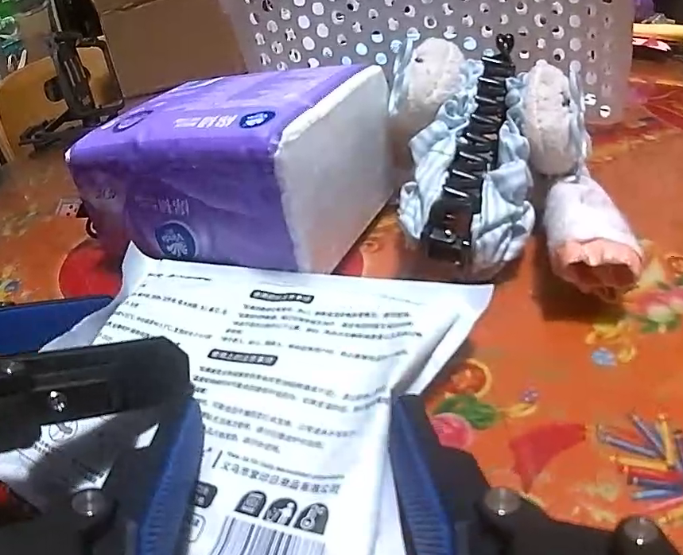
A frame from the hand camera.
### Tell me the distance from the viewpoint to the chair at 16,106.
Close to 566 millimeters.

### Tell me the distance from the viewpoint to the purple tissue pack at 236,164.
Close to 157 millimeters.

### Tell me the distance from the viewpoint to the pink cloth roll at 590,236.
Close to 153 millimeters.

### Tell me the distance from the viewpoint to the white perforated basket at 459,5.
Close to 257 millimeters.

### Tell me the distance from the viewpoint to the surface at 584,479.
Close to 114 millimeters.

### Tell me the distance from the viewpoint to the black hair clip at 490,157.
Close to 181 millimeters.

